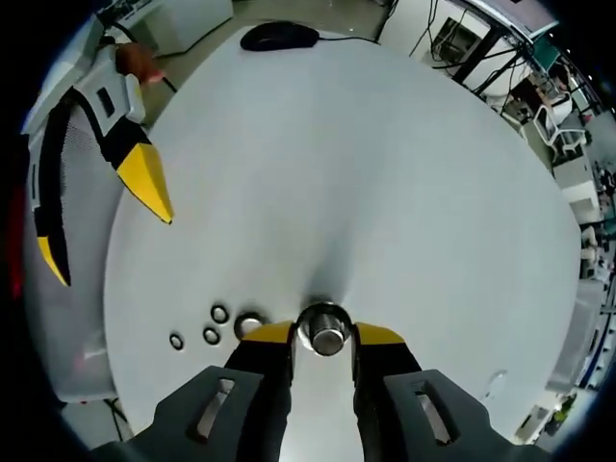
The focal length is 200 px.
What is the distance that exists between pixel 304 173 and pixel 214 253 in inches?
4.03

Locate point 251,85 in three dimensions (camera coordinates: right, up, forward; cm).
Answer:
(-7.1, 17.0, 17.8)

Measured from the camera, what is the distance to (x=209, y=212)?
0.161 m

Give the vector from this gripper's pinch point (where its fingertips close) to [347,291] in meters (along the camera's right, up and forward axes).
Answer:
(0.023, 0.016, 0.035)

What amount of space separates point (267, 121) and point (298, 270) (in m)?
0.143

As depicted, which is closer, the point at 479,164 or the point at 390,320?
the point at 390,320

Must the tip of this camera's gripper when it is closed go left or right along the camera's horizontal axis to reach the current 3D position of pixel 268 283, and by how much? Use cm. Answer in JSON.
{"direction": "left", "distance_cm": 4.1}

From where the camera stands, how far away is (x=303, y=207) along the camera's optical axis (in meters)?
0.165

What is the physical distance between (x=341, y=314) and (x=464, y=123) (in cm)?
28.3

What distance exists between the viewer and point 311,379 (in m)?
0.149

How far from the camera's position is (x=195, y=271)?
155 mm

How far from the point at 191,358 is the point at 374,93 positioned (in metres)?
0.339

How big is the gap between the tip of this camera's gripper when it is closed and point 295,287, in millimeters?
43

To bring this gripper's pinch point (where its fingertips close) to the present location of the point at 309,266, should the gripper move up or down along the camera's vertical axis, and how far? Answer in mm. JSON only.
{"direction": "up", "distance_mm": 37}

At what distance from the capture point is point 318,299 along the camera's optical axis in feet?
0.518

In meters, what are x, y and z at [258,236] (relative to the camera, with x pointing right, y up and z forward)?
(-0.045, -0.001, 0.161)

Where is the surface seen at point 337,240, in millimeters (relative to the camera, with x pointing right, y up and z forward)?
(18, -4, 164)

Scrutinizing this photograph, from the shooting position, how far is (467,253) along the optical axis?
0.170 metres

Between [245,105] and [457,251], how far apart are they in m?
0.265

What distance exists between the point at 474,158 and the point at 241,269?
0.291 meters

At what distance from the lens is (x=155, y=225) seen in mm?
157

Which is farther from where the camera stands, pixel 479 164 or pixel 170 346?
pixel 479 164

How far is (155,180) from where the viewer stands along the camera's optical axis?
0.082 metres

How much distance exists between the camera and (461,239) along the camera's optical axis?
171mm

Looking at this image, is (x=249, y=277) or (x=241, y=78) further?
(x=241, y=78)
